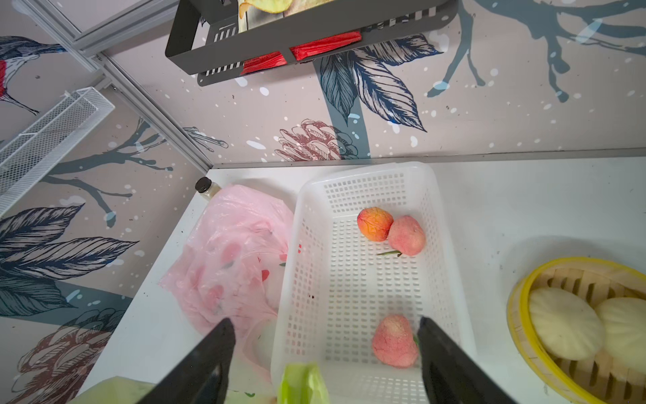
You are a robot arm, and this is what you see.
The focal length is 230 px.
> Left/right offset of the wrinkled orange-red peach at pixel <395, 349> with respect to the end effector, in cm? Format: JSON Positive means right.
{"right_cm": 10}
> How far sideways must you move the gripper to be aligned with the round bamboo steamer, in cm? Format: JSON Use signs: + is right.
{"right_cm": 31}
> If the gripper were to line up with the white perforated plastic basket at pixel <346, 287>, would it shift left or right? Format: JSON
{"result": "right"}
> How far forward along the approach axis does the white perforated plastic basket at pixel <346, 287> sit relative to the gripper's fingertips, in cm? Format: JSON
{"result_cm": 27}
